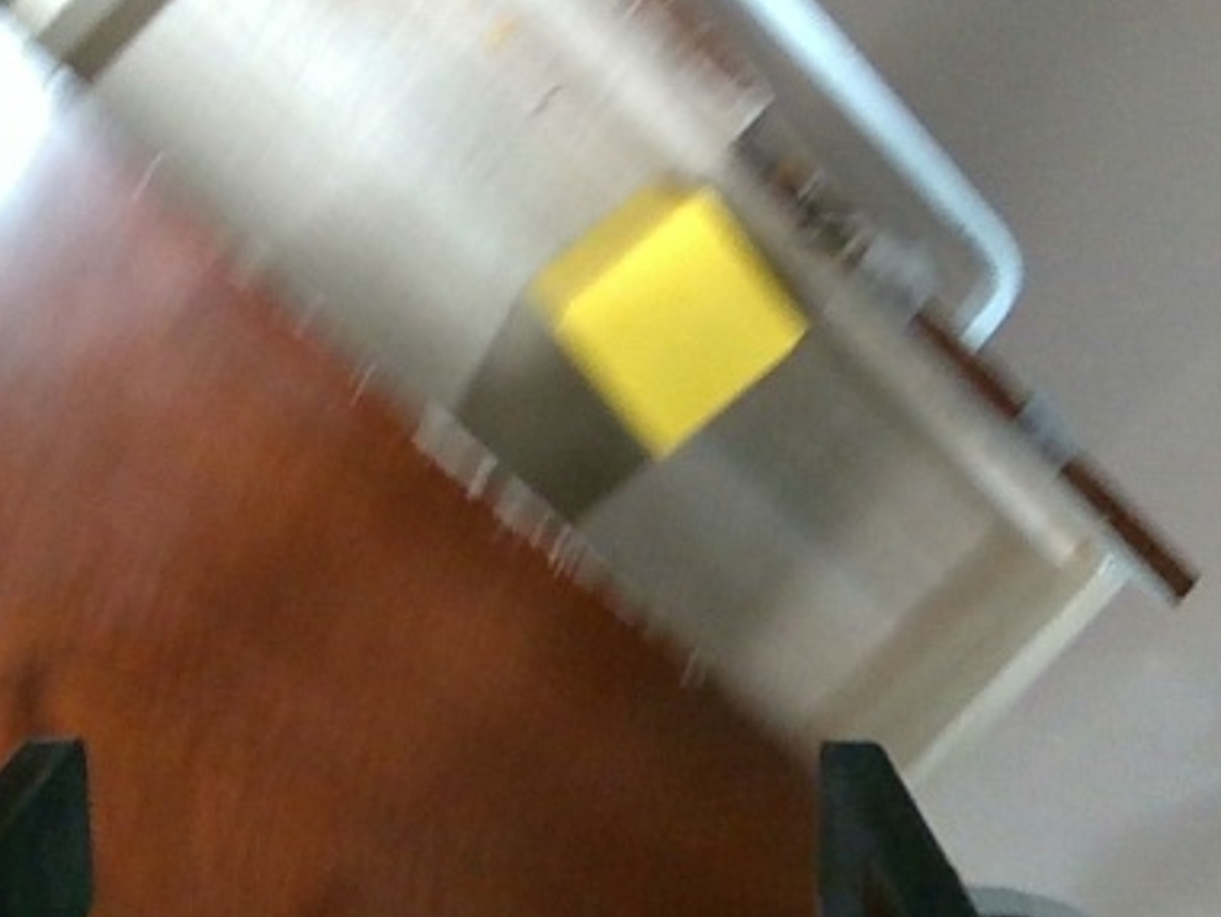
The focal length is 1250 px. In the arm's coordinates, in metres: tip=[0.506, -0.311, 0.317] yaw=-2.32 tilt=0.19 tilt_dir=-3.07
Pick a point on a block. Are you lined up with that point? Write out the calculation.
Block: at (674, 319)
Where the gripper would land: (412, 474)
Gap right in the image ≈ 0.071 m
Gap up in the image ≈ 0.020 m
Image right, in the arm's axes = (cos(yaw), sin(yaw)) = (cos(-2.32), sin(-2.32)) = (-0.681, -0.732)
Image up, in the arm's axes = (-sin(yaw), cos(yaw)) = (0.732, -0.681)
Move = gap right * image right + gap up * image up = 0.071 * (-0.681, -0.732) + 0.020 * (0.732, -0.681) = (-0.034, -0.066) m
Target = tip + move = (0.506, -0.311) + (-0.034, -0.066) = (0.472, -0.377) m
Distance to move = sqrt((-0.034)^2 + (-0.066)^2) = 0.074 m
Lined up (within 0.02 m)? 0.074 >= 0.02, so no
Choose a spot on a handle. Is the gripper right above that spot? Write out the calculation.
Handle: at (809, 62)
Where the gripper would land: (412, 474)
Gap right in the image ≈ 0.115 m
Gap up in the image ≈ 0.085 m
Image right, in the arm's axes = (cos(yaw), sin(yaw)) = (cos(-2.32), sin(-2.32)) = (-0.681, -0.732)
Image up, in the arm's axes = (-sin(yaw), cos(yaw)) = (0.732, -0.681)
Move = gap right * image right + gap up * image up = 0.115 * (-0.681, -0.732) + 0.085 * (0.732, -0.681) = (-0.016, -0.142) m
Target = tip + move = (0.506, -0.311) + (-0.016, -0.142) = (0.490, -0.453) m
Distance to move = sqrt((-0.016)^2 + (-0.142)^2) = 0.143 m
Lined up (within 0.02 m)? 0.143 >= 0.02, so no
